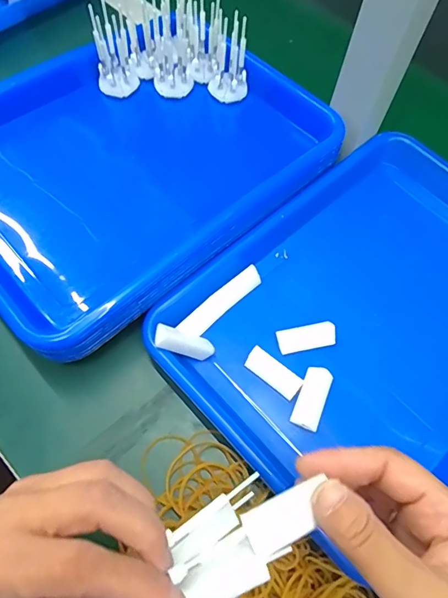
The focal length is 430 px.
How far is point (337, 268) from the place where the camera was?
404 mm

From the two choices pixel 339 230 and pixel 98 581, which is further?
pixel 339 230

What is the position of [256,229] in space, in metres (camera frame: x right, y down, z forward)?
(0.028, -0.061, 0.373)

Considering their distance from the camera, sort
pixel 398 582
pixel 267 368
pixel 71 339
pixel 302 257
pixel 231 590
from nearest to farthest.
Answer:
pixel 398 582
pixel 231 590
pixel 71 339
pixel 267 368
pixel 302 257

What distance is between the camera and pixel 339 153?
0.410 m

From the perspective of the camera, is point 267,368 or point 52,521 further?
point 267,368

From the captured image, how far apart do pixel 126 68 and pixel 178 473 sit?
373 mm

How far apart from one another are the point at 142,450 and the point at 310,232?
0.794 feet

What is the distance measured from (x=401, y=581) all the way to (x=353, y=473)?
0.155 feet

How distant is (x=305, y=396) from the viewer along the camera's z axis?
329 mm

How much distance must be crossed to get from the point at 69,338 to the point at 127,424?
8.1 centimetres

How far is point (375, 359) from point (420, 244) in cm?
12.7

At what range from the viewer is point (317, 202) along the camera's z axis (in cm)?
40.2

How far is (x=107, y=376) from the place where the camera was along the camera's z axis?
341mm

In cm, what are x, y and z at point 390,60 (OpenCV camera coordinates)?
(13.1, -18.8, 33.7)

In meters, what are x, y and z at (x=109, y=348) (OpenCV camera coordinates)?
(-0.093, 0.041, 0.349)

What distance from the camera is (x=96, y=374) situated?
1.122ft

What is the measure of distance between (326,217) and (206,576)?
31.9 cm

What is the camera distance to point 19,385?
33.4 centimetres

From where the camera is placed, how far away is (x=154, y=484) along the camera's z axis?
0.308m

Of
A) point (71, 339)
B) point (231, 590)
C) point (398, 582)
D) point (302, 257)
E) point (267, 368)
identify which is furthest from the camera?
point (302, 257)

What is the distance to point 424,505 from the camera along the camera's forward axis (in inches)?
7.59

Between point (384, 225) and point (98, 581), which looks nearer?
point (98, 581)
